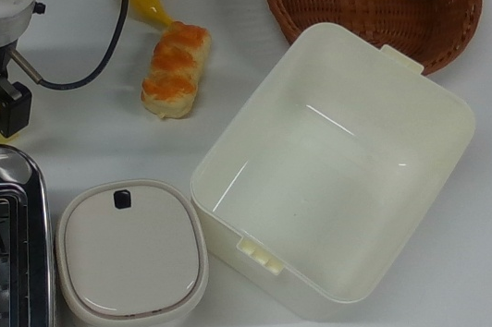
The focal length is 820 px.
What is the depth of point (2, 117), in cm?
76.0
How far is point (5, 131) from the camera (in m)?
0.77
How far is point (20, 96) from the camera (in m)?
0.74
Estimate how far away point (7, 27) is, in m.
0.66
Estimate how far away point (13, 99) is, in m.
0.74
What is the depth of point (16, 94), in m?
0.74
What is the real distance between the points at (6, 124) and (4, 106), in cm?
2.8
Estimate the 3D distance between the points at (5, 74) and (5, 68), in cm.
0.9
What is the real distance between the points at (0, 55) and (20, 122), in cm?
9.3
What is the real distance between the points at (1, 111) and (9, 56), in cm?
5.3
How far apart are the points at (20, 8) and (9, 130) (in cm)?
16.0
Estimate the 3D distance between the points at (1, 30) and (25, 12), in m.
0.02
